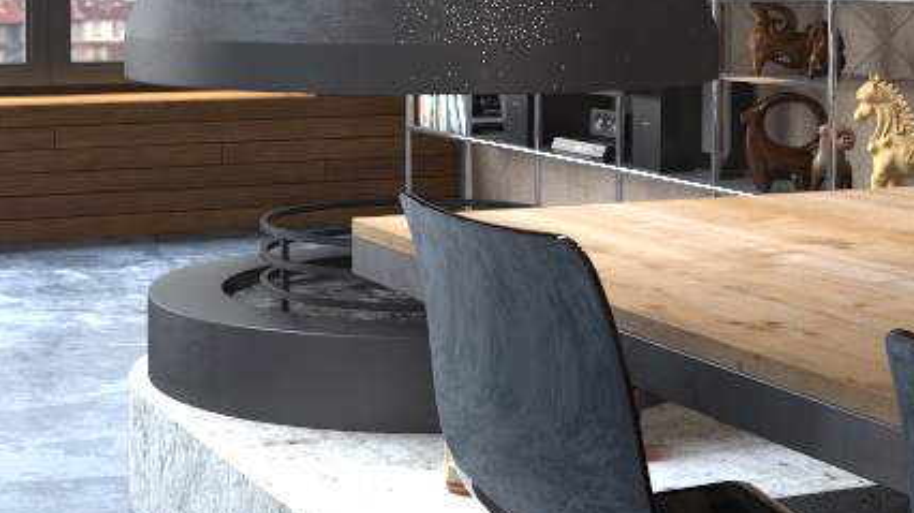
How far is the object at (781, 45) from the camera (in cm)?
550.2
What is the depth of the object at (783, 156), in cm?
548.1
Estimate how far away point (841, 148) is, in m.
5.205
